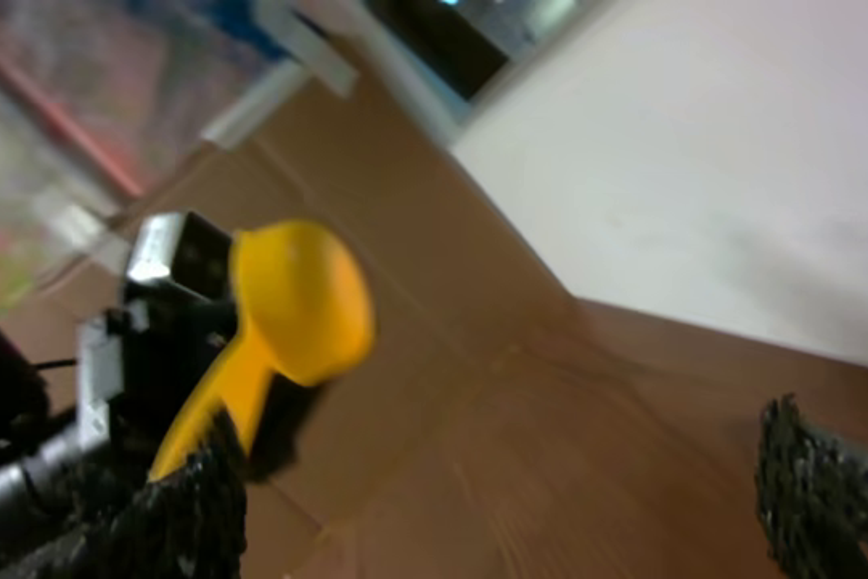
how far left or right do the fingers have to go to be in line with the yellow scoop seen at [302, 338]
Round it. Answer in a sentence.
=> The lateral shift required before the jaws line up with the yellow scoop seen at [302, 338] is 6 centimeters to the left.
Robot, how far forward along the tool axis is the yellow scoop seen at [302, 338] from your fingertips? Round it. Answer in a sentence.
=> Along the tool axis, the yellow scoop seen at [302, 338] sits beyond the tool tip by 9 centimeters.
